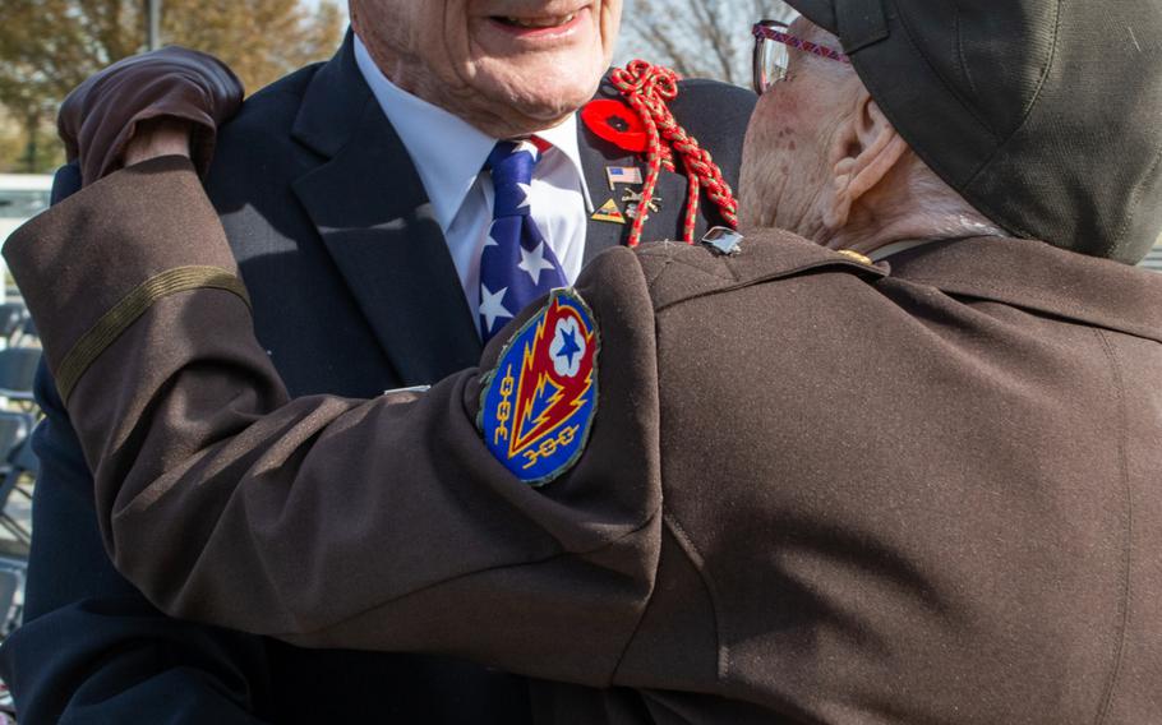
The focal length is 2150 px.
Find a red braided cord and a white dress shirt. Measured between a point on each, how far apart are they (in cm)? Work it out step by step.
Red braided cord: pixel (676, 138), depth ≈ 134.6 cm
White dress shirt: pixel (473, 186), depth ≈ 124.9 cm
Gap across the image ≈ 12.8 cm
Depth gap = 134.6 - 124.9 = 9.7 cm
Total distance = √(gap across the image² + depth gap²) = √(12.8² + 9.7²) = 16.1 cm
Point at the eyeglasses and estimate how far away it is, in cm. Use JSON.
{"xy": [780, 52], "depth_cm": 104.9}
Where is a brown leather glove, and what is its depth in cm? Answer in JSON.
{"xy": [144, 101], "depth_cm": 112.4}
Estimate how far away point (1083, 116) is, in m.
0.951
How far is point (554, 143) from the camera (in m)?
1.285
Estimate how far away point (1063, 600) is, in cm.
92.1
